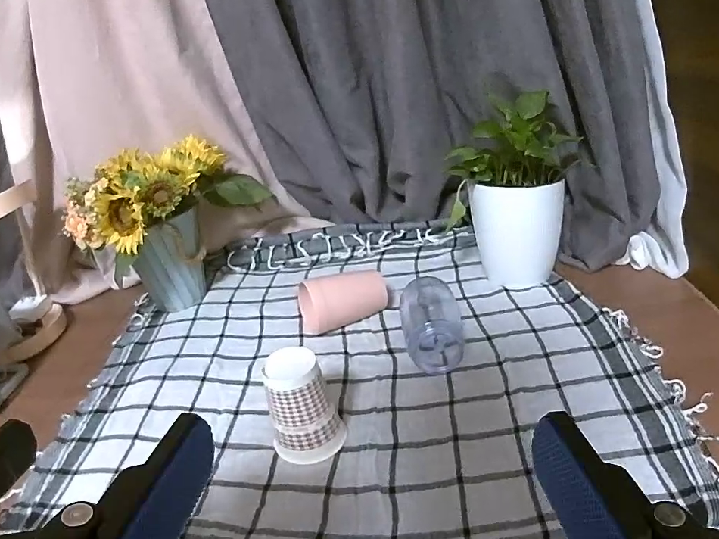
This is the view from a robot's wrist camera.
> The sunflower vase at (173, 266) or the pink cup at (343, 301): which one is nearer the camera?
That would be the pink cup.
> would the checked paper cup at (302, 407) be more than 4 centimeters across
yes
> Tell me the distance between the camera and the plaid cloth at (442, 493).
It's roughly 36.2 centimeters from the lens.
> How far away does the white potted plant at (519, 235) sit from the point where this was shot?
61.0 centimeters.
> Range to the checked paper cup at (302, 407)?
The depth is 39.5 centimeters.
